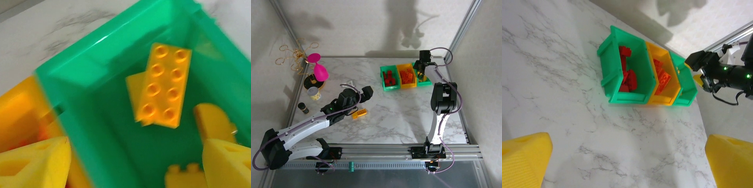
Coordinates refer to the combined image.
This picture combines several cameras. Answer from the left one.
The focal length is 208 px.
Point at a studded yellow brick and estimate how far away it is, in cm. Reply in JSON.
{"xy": [163, 85], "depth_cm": 16.1}
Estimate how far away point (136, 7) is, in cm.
14.6
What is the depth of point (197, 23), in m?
0.138
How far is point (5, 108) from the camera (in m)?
0.146
